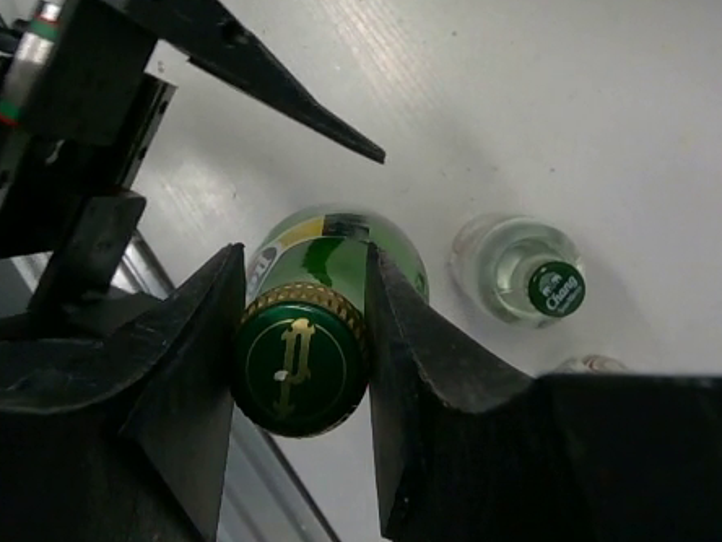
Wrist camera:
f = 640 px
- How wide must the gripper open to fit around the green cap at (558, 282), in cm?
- About 2.6 cm, judging by the image.
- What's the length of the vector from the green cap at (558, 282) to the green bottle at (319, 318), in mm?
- Just about 234 mm.
